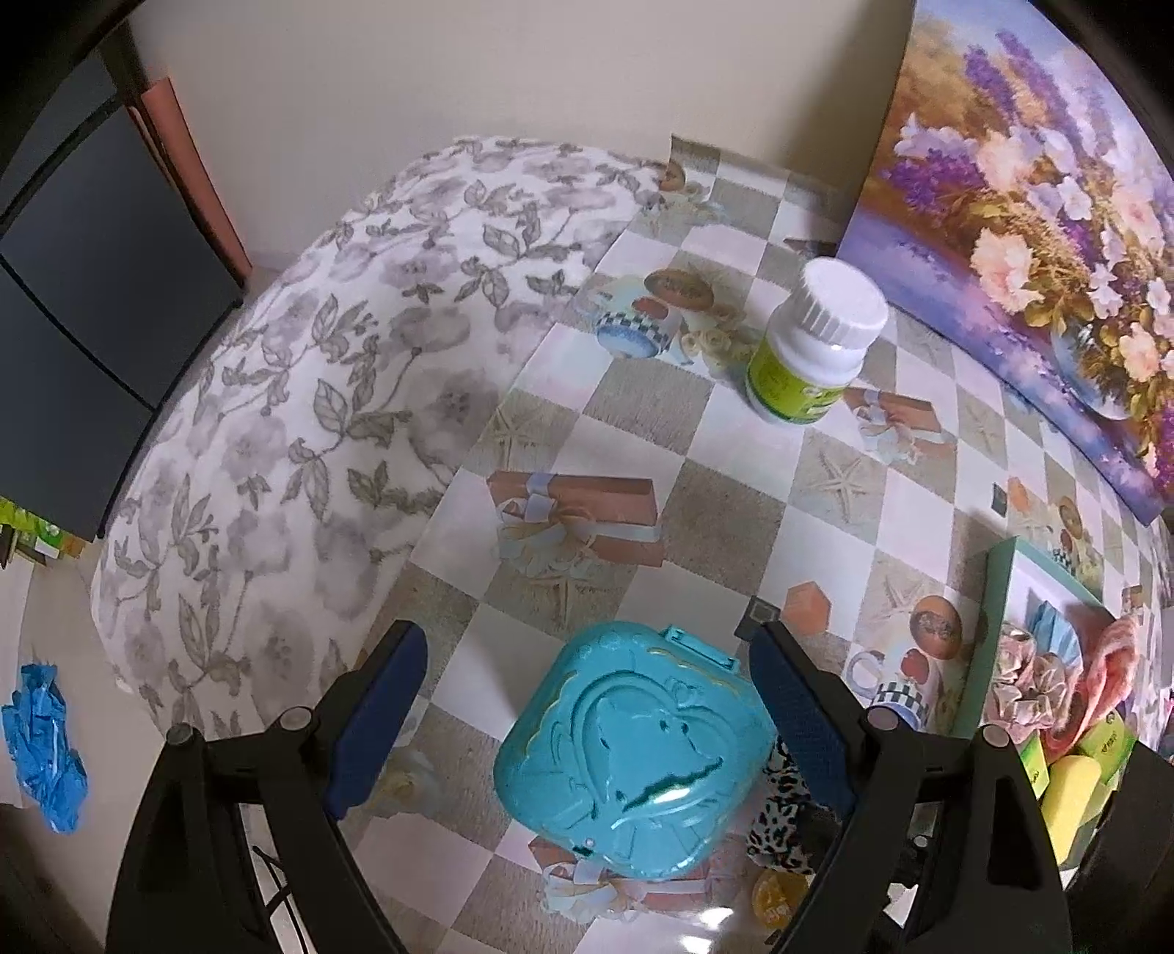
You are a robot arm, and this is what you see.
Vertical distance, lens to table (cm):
23.3
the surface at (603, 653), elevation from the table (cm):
8.6
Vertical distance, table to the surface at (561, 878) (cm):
0.0
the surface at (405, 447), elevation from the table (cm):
0.0
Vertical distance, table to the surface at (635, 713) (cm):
8.8
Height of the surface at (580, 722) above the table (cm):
8.8
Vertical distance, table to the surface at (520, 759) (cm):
8.5
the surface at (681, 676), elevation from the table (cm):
8.7
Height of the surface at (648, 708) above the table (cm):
8.8
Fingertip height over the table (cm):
9.9
